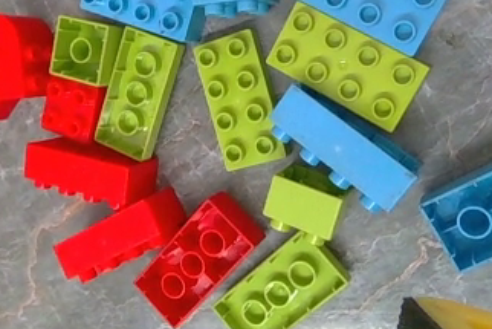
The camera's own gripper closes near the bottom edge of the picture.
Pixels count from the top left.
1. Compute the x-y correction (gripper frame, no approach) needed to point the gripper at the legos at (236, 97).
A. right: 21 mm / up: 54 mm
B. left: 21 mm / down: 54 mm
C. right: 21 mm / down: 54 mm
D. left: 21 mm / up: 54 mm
C
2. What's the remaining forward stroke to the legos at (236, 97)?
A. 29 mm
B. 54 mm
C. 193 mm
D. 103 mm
C
